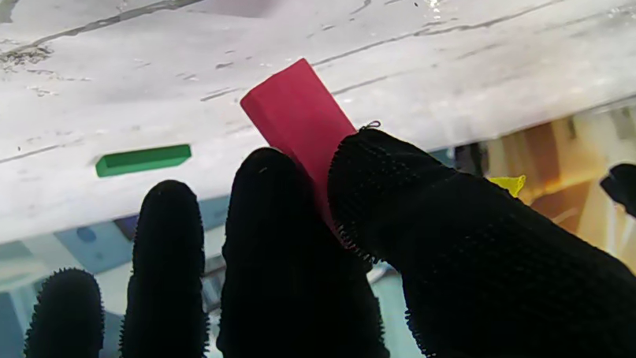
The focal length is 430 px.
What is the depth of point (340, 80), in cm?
16.9
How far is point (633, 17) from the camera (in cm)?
19.1
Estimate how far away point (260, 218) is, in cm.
10.2
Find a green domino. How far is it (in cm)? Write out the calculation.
Pixel: (129, 162)
Endpoints: (95, 167), (190, 153)
Apparent span = √((190 − 95)² + (167 − 153)²) = 96 px
Real span ≈ 4.4 cm
Distance = focal length × real span / apparent span = 430 × 4.4 / 96 = 19.7 cm
